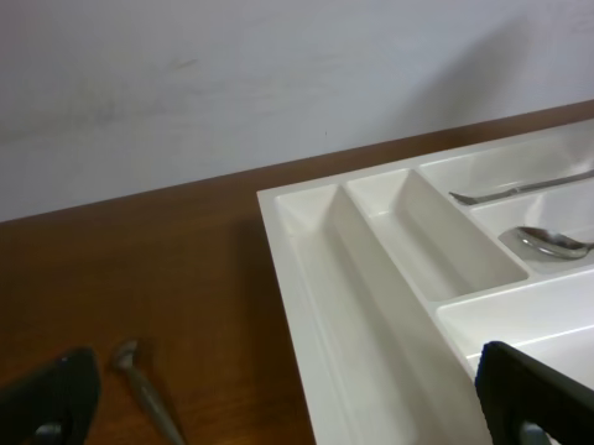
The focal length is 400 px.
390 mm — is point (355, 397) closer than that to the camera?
Yes
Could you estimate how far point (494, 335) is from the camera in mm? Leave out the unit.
283
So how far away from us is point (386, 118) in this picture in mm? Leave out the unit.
622
